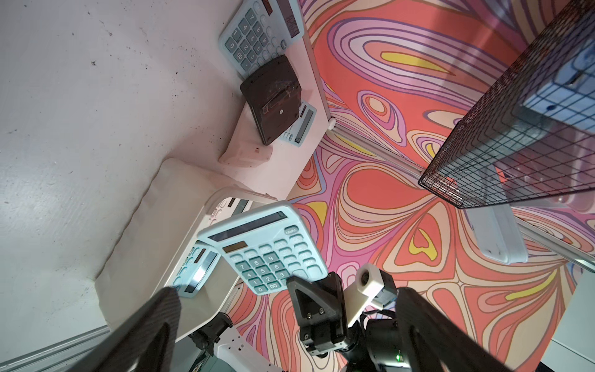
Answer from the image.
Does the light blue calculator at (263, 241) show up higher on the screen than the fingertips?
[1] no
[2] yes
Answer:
[2]
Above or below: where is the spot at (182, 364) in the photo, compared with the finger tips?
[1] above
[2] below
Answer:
[2]
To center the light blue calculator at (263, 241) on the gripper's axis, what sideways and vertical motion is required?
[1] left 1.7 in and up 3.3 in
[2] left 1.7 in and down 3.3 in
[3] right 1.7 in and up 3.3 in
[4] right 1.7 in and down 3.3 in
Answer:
[2]
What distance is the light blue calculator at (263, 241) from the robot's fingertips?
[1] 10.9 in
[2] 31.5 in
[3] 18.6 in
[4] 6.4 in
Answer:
[4]
